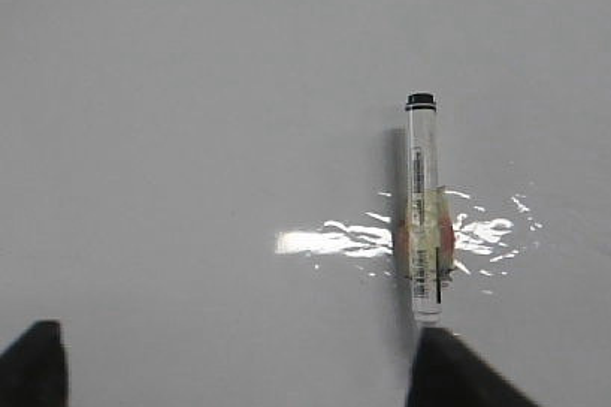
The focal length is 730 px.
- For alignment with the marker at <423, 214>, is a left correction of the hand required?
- No
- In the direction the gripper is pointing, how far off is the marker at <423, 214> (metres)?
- Counting only the direction the gripper points, the marker at <423, 214> is ahead of the jaw tips by 0.24 m.
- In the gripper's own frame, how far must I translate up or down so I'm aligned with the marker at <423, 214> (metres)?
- The up/down offset of the marker at <423, 214> from the tool axis, in the gripper frame, is 0.08 m down.
